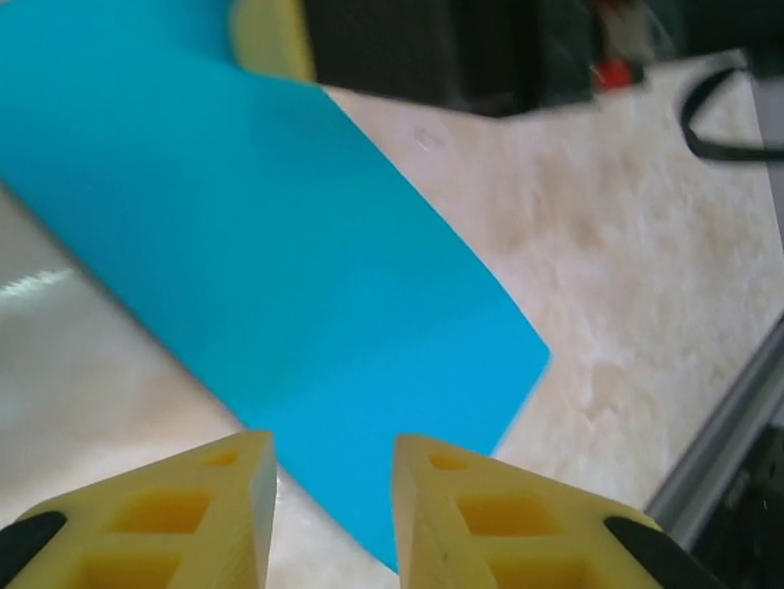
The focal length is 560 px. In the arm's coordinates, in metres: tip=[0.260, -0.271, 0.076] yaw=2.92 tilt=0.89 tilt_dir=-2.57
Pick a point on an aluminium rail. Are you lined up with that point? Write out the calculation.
Aluminium rail: at (720, 435)
Spot straight below the gripper: (175, 413)
Error right in the image ≈ 0.376 m
Error up in the image ≈ -0.048 m
Image right, in the arm's axes = (cos(yaw), sin(yaw)) = (cos(2.92), sin(2.92)) = (-0.976, 0.220)
Image up, in the arm's axes = (-sin(yaw), cos(yaw)) = (-0.220, -0.976)
Move = error right · image right + error up · image up = 0.376 · (-0.976, 0.220) + (-0.048) · (-0.220, -0.976) = (-0.356, 0.130) m
New position = tip + move = (0.260, -0.271) + (-0.356, 0.130) = (-0.096, -0.141) m
Length of the move = √((-0.356)² + 0.130²) = 0.379 m
Lined up (within 0.02 m)? 0.379 ≥ 0.02, so no
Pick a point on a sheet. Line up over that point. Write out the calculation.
Sheet: at (284, 238)
Spot straight below the gripper: (175, 413)
Error right in the image ≈ 0.031 m
Error up in the image ≈ 0.049 m
Image right, in the arm's axes = (cos(yaw), sin(yaw)) = (cos(2.92), sin(2.92)) = (-0.976, 0.220)
Image up, in the arm's axes = (-sin(yaw), cos(yaw)) = (-0.220, -0.976)
Move = error right · image right + error up · image up = 0.031 · (-0.976, 0.220) + 0.049 · (-0.220, -0.976) = (-0.041, -0.041) m
New position = tip + move = (0.260, -0.271) + (-0.041, -0.041) = (0.219, -0.312) m
Length of the move = √((-0.041)² + (-0.041)²) = 0.058 m
Lined up before moving (within 0.02 m)? 0.058 ≥ 0.02, so no
